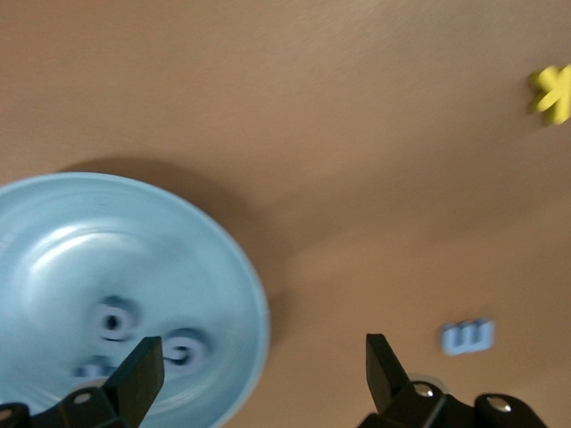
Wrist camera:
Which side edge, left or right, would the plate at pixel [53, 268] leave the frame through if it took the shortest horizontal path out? left
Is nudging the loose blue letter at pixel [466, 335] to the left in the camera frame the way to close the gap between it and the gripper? yes
